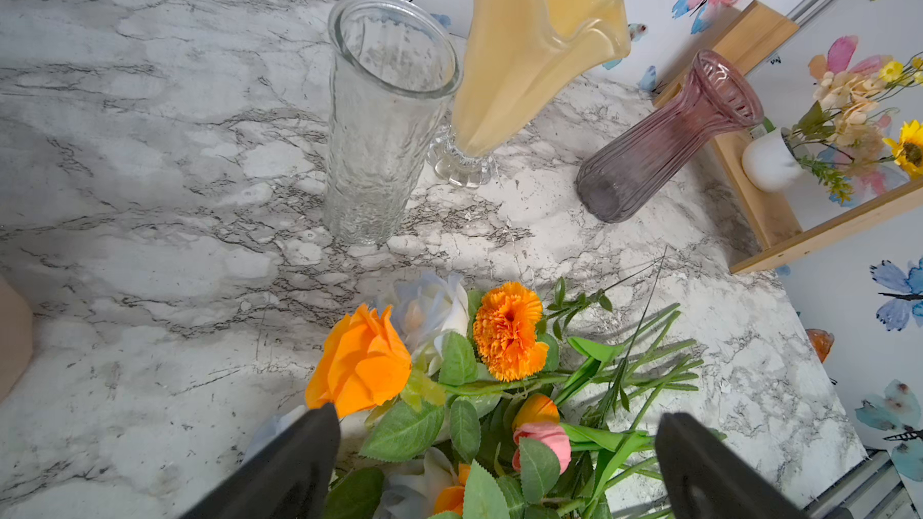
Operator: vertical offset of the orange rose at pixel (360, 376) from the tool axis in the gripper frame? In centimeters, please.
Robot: down 7
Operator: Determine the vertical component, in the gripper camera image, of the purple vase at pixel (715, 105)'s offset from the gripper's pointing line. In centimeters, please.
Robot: up 4
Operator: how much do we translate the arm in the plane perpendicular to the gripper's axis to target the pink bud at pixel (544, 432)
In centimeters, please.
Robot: right 3, then down 14
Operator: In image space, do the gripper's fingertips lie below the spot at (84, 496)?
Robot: no
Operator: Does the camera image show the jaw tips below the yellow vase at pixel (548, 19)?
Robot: yes
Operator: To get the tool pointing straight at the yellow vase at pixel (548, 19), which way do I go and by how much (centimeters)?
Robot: right 3, then up 10
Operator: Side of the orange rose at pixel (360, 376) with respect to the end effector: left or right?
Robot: left
